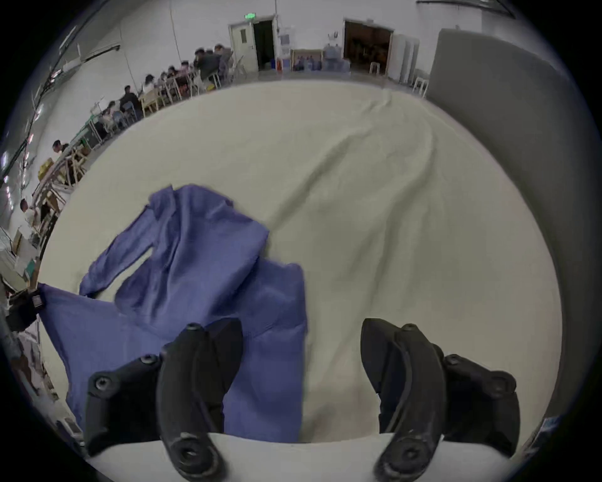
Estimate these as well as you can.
### Find which of point 373,140 and point 166,133 lies farther from the camera.
Point 166,133

### What's the depth to point 306,183?
216 millimetres

### How far off is point 404,124 from whoever took this picture?
337 millimetres

### Figure out the depth difference between point 199,99 and the closer point 327,263
423 millimetres

### Can you tell how far point 182,183 is from the camera?
234 millimetres

### Estimate the true distance between point 373,140 and point 199,99.
848 millimetres

### How far is it from point 166,133 over to point 404,124?
678 millimetres

